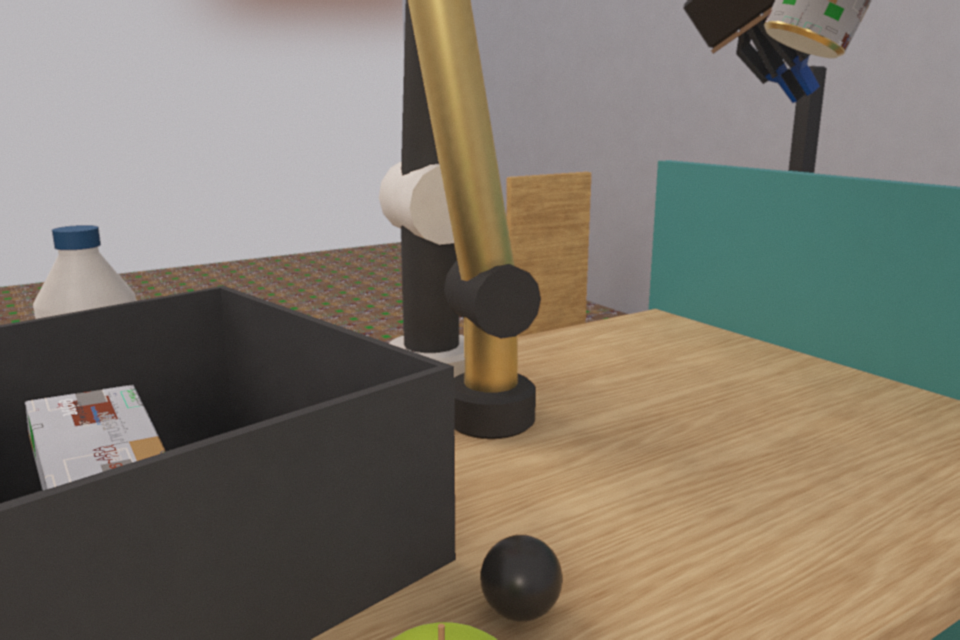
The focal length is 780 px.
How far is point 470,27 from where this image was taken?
53.6 centimetres

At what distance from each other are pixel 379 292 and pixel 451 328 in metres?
3.567

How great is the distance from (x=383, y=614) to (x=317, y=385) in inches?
6.53

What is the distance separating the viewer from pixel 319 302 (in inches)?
158.80

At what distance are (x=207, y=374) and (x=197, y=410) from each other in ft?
0.094

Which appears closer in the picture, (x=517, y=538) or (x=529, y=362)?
(x=517, y=538)

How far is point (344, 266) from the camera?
4.876m

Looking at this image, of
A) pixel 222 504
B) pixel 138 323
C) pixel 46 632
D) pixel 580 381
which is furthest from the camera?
pixel 580 381

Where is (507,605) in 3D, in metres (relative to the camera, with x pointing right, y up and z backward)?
(0.014, -0.141, -0.385)

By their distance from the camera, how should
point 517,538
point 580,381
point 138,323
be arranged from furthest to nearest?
point 580,381, point 138,323, point 517,538

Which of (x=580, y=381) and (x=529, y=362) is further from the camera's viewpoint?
(x=529, y=362)

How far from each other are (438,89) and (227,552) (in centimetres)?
34.1

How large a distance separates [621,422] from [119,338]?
1.279 ft

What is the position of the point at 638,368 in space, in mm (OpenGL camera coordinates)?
(157, -48, -775)

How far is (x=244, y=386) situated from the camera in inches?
23.44

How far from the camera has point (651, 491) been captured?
53.5cm

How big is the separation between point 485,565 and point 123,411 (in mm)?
218

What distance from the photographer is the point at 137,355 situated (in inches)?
21.94

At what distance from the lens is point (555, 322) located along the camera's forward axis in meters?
3.183

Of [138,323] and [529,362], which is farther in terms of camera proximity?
[529,362]

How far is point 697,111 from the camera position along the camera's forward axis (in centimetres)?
328.4

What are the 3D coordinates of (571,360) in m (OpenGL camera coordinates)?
(0.094, -0.041, -0.798)

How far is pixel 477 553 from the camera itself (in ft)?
1.518
